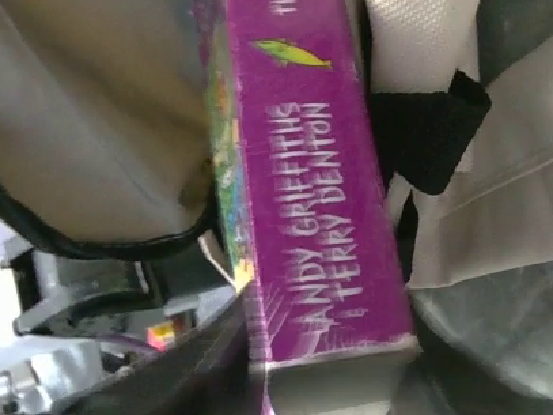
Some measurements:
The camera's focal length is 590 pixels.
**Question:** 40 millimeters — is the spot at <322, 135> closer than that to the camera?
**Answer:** No

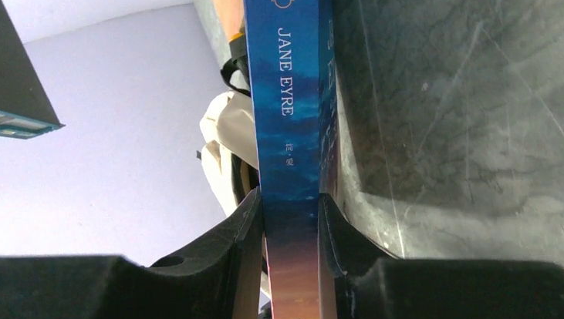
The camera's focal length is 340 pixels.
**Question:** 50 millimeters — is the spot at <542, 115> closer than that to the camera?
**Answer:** No

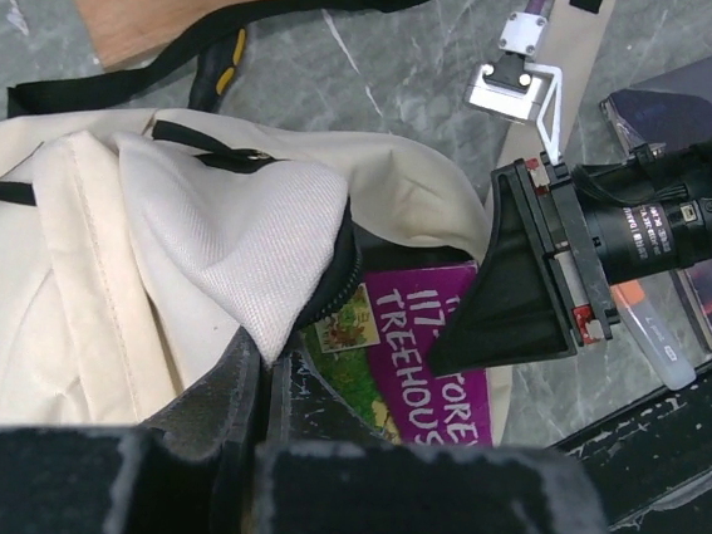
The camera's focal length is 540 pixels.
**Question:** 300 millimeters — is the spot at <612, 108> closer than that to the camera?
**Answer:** No

